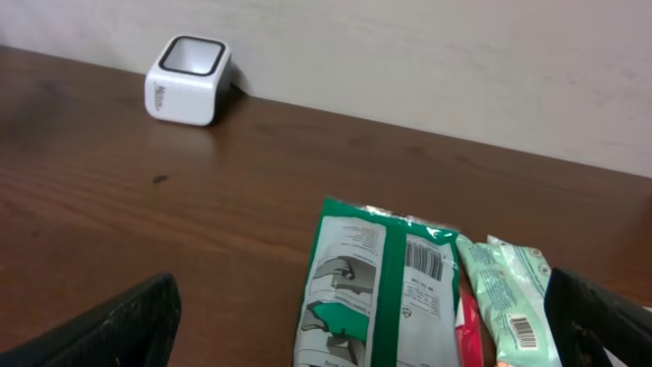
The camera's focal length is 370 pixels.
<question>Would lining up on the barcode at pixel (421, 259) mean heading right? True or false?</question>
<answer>True</answer>
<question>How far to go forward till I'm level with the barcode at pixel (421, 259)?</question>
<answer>Roughly 19.0 centimeters ahead of the tips.</answer>
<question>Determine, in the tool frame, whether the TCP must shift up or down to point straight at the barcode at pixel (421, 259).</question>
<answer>Go down.</answer>
